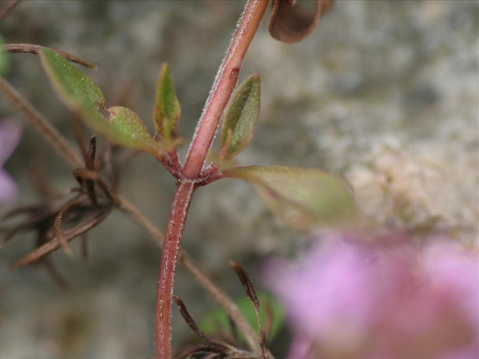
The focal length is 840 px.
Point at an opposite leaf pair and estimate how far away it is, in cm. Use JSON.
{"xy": [236, 135], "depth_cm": 4.1}
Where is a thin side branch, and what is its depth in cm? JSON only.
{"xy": [196, 275], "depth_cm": 5.0}
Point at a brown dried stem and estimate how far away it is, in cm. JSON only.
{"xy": [34, 117], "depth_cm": 5.0}
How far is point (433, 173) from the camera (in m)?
0.054
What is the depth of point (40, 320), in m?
0.066
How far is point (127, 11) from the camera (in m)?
0.059
